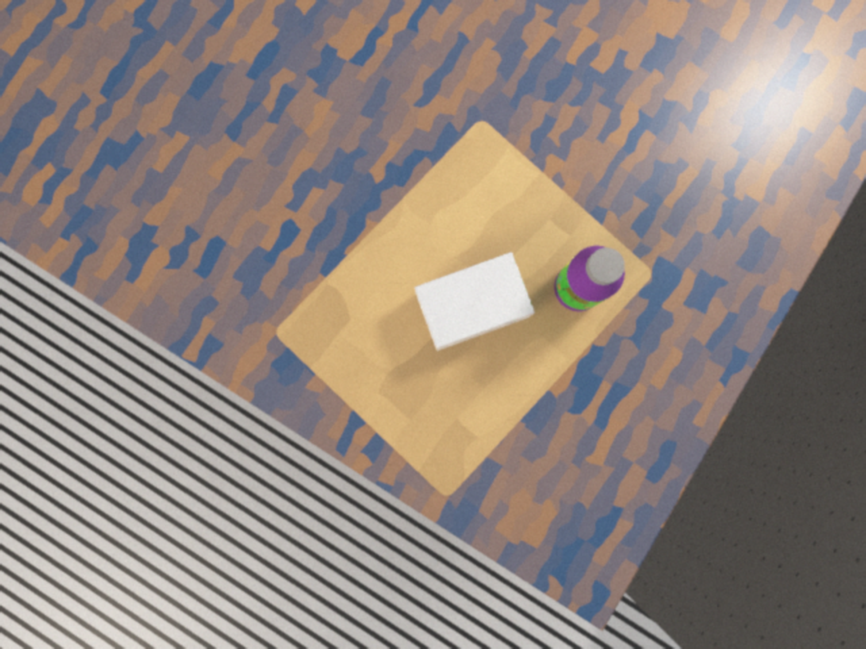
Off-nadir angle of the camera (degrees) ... 6
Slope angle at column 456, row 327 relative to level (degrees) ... 0
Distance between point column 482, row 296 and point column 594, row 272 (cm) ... 11.7
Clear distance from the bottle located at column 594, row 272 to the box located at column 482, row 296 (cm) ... 3.3
